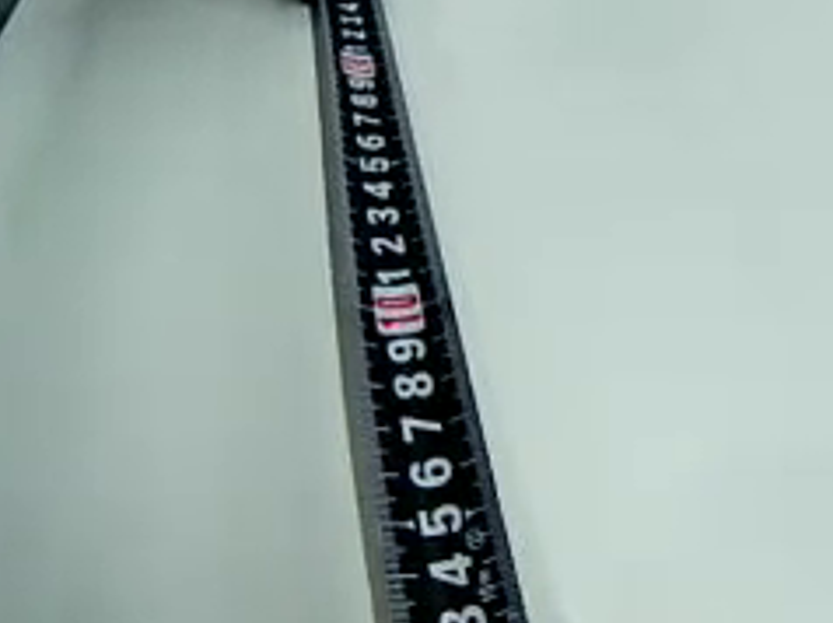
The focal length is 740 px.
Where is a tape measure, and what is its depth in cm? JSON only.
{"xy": [435, 547], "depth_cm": 13.7}
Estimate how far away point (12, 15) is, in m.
0.291
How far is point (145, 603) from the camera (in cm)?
14.0
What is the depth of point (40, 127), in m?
0.232
